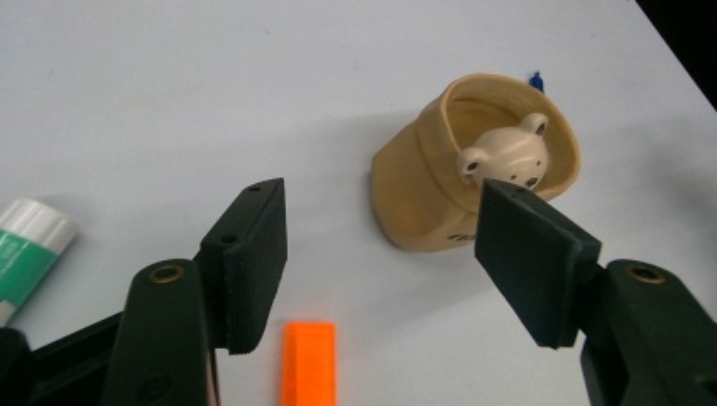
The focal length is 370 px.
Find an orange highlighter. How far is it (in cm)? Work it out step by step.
Position in the image: (310, 335)
Endpoints: (283, 363), (333, 363)
Span in the image = 333 - 283 = 50 px
Actual span: about 2.3 cm
Depth = focal length * actual span / span in the image = 370 * 2.3 / 50 = 17.0 cm
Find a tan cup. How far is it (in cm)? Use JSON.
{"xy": [425, 200], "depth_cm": 17.5}
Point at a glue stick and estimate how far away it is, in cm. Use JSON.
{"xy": [38, 230], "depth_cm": 14.0}
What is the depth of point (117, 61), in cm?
20.1
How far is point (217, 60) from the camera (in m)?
0.222
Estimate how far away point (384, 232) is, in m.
0.215
